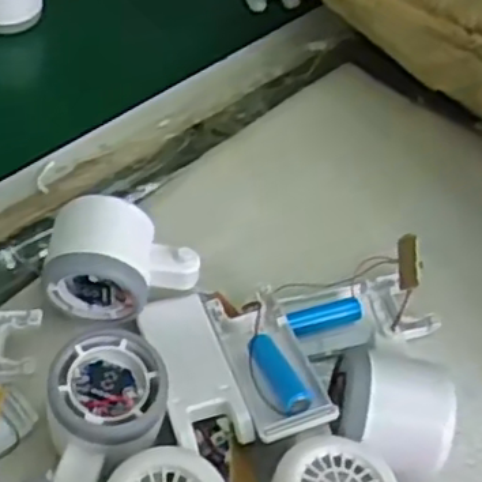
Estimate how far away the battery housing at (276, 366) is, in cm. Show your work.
Endpoints: (215, 300), (273, 442)
True size ≈ 8.1 cm
Size in the image = √((273 - 215)² + (442 - 300)²) = 153 px
Focal length ≈ 830 px
Depth = focal length · true size / size in the image = 830 · 8.1 / 153 = 43.9 cm
